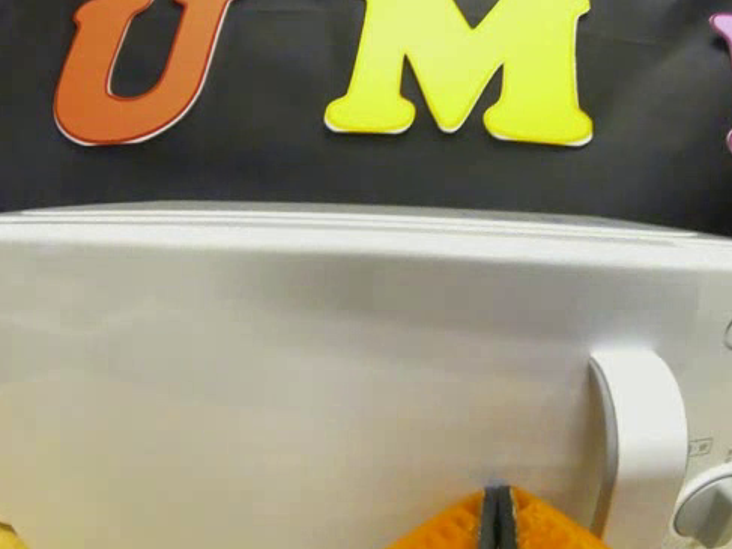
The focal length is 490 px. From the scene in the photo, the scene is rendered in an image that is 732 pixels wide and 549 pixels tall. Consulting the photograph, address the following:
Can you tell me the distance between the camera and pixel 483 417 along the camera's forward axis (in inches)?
5.08

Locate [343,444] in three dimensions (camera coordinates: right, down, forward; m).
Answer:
(-0.009, 0.056, 0.135)

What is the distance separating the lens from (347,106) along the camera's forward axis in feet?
1.845

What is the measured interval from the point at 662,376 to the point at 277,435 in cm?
11.4

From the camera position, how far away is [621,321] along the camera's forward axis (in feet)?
0.392

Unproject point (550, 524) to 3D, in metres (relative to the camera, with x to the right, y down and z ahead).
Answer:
(0.046, 0.080, 0.110)

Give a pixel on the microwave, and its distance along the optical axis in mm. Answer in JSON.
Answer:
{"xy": [338, 393], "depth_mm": 132}

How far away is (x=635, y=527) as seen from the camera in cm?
10.5

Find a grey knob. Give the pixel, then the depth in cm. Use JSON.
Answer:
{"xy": [717, 510], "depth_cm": 11.7}

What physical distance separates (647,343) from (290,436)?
0.111m

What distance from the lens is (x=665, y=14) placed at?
50.2cm

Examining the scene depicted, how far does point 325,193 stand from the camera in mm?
574

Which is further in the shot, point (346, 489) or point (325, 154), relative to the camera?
point (325, 154)

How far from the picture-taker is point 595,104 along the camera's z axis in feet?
1.751

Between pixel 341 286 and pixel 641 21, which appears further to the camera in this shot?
pixel 641 21

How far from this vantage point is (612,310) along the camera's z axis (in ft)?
0.392

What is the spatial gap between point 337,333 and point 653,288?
90mm

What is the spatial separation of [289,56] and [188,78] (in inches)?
5.54

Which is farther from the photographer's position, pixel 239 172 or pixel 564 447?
pixel 239 172
